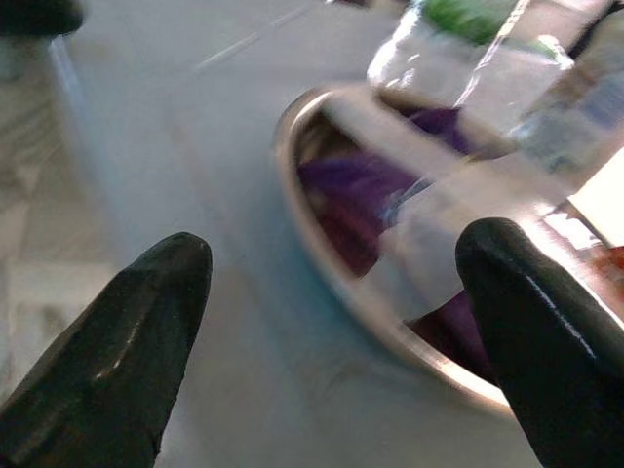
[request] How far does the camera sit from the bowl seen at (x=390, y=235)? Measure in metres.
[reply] It's about 0.12 metres away.
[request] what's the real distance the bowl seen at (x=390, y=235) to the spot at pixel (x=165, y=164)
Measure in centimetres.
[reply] ~9 centimetres
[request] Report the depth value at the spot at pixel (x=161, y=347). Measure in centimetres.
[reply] 7 centimetres from the camera.
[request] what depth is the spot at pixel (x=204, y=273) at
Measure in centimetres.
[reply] 9 centimetres from the camera.
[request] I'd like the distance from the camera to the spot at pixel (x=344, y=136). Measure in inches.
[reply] 6 inches.
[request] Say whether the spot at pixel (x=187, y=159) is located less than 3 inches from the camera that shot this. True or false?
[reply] false
